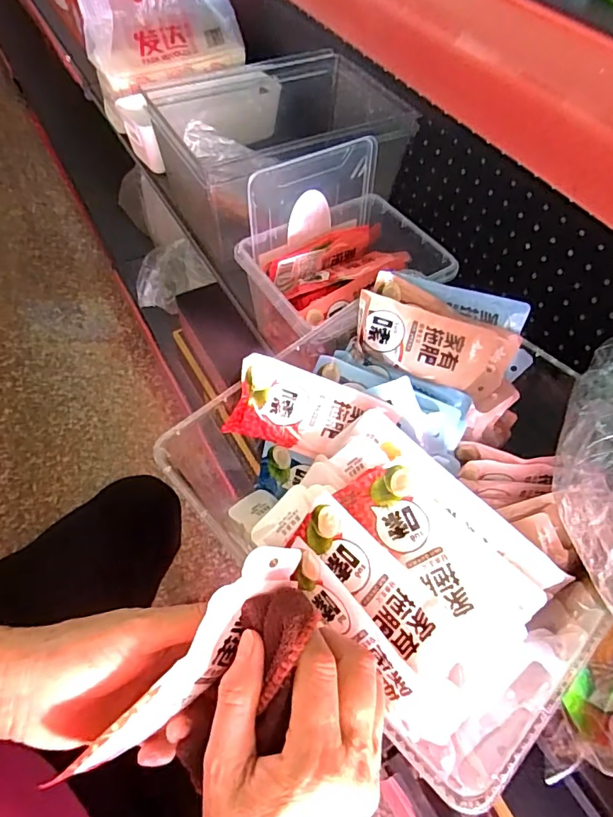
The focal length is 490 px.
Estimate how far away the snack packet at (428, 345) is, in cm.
44.3
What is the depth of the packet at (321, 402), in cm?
40.8
